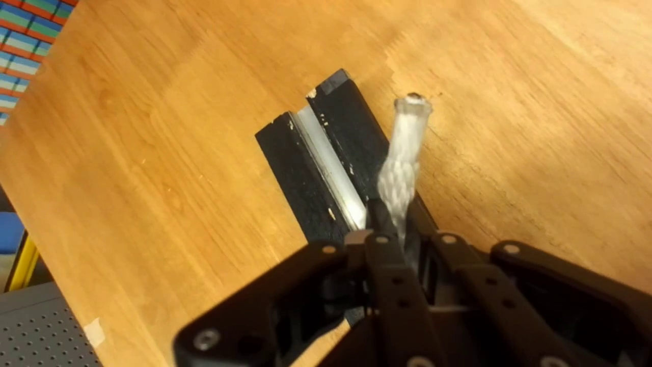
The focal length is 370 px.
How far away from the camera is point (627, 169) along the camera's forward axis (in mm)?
208

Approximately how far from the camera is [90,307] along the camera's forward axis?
0.380m

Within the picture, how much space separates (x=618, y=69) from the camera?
20.9 centimetres

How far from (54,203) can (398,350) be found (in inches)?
17.52

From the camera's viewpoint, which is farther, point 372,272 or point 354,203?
point 354,203

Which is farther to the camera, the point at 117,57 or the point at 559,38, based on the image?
the point at 117,57

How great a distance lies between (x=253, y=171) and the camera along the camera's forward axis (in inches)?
11.86

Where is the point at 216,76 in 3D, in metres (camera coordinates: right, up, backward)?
(-0.093, 0.092, -0.313)

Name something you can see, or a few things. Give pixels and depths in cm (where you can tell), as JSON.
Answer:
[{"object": "board", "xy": [300, 179], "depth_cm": 21.9}, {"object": "rope", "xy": [402, 171]}]

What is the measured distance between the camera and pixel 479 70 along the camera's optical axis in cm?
23.6

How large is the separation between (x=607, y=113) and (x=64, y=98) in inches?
18.40

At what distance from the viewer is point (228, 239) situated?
312mm

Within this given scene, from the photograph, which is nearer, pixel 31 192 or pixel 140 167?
pixel 140 167

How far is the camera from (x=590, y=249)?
21.4 centimetres

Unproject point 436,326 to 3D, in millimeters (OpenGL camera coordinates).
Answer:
(26, -33, -88)

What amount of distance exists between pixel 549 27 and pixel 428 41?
0.070 meters

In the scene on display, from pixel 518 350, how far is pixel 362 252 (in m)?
0.062

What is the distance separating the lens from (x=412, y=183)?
0.155 meters
